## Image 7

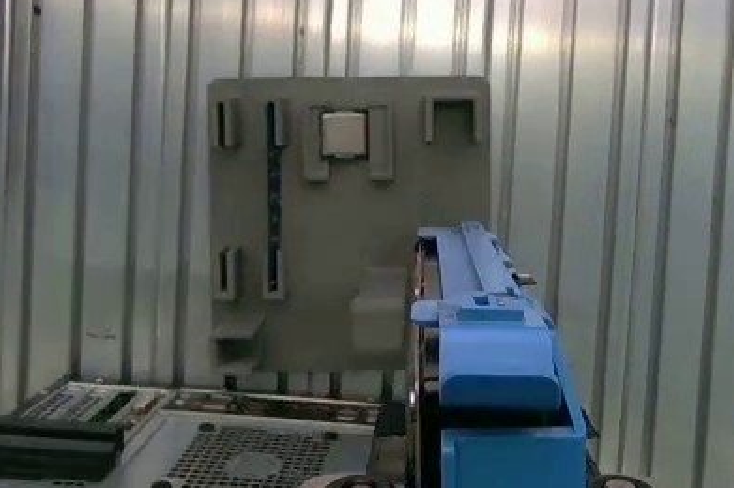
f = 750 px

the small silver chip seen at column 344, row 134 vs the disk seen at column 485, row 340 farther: The small silver chip.
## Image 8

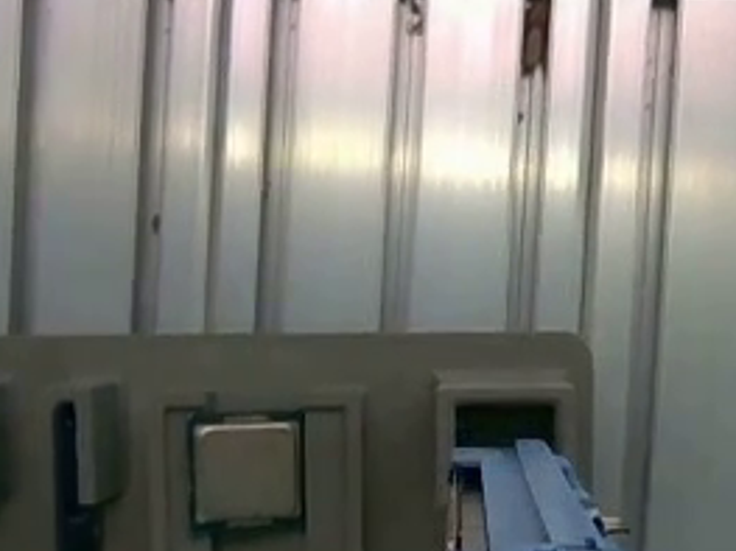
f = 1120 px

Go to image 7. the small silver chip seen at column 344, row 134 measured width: 1.3 inches.
